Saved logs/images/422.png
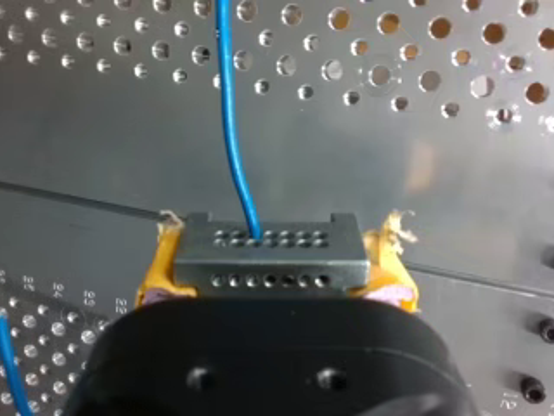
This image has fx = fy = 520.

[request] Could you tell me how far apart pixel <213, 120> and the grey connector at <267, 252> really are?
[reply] About 5.5 in, straight-line.
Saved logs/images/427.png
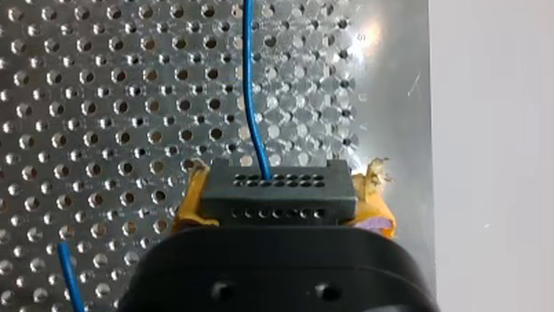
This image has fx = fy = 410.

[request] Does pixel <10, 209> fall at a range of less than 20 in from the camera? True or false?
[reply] true
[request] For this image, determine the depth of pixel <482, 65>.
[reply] About 11.7 in from the camera.
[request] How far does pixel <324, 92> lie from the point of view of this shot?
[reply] Estimated at 11.2 in.
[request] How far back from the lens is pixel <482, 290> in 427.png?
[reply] 12.0 in or so.
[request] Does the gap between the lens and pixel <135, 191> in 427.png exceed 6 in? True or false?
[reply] true
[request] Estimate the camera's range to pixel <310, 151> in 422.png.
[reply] About 9.1 in from the camera.
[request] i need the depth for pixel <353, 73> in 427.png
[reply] Its depth is about 11.3 in.
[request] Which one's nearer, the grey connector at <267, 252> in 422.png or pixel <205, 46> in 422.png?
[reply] Going with the grey connector at <267, 252> in 422.png.
